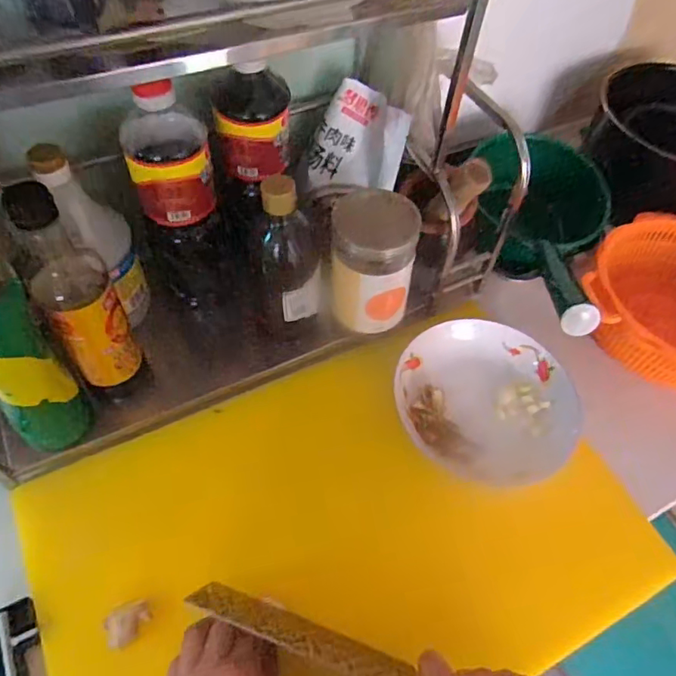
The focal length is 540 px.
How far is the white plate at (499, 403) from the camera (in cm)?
57.6
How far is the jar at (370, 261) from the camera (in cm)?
55.0
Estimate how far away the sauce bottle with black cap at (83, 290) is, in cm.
47.7
